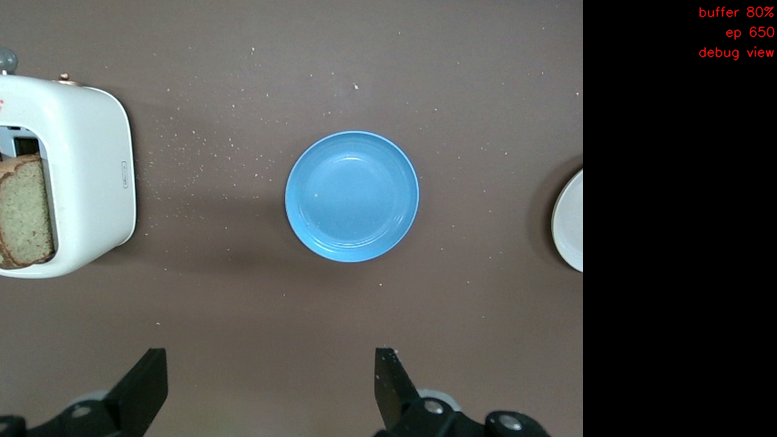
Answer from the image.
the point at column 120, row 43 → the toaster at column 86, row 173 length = 215mm
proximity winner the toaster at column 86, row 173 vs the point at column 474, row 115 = the toaster at column 86, row 173
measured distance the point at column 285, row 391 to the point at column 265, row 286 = 207mm
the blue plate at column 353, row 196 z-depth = 539mm
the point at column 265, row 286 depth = 582mm
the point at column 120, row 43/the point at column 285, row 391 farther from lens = the point at column 285, row 391
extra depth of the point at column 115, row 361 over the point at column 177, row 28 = 129mm
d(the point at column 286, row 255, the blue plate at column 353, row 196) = 142mm
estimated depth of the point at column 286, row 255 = 569mm
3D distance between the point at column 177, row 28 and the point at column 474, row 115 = 442mm
